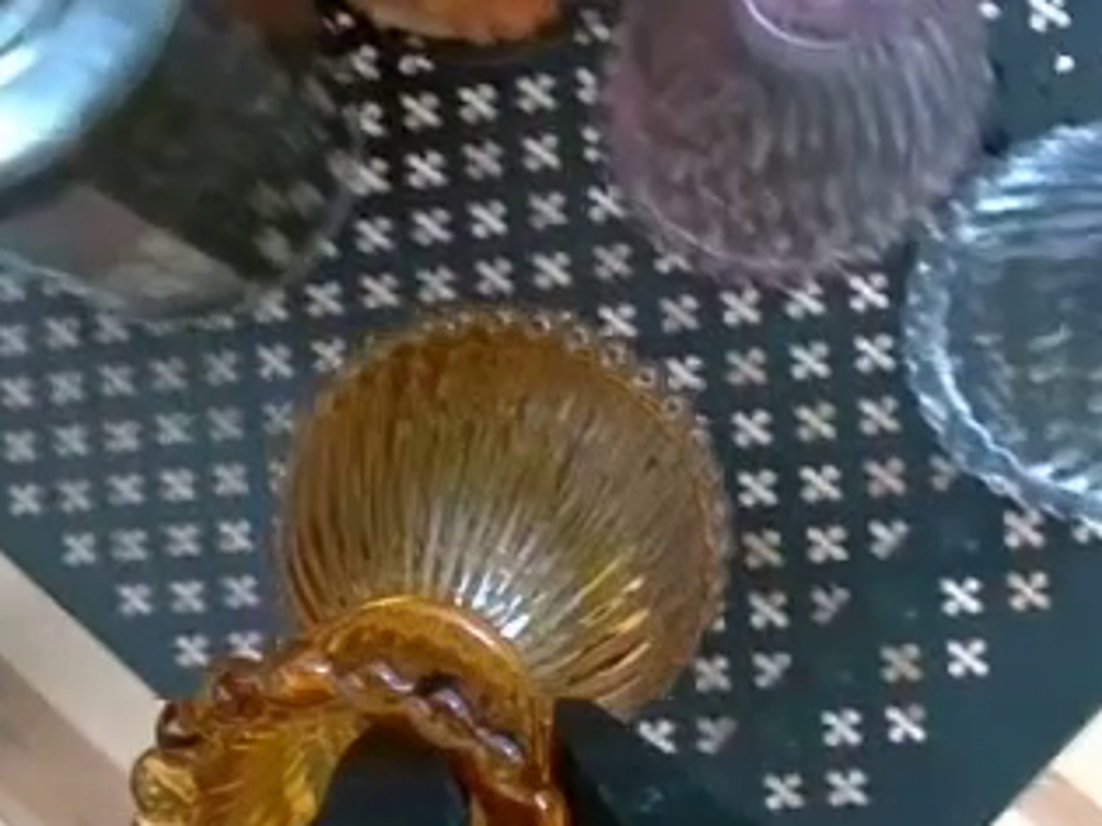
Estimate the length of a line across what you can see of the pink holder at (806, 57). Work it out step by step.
True size ≈ 5.9 cm
Edges: (606, 99), (984, 99)
Apparent size = 984 - 606 = 378 px
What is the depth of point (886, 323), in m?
0.20
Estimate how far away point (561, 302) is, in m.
0.21
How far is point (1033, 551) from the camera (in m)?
0.20
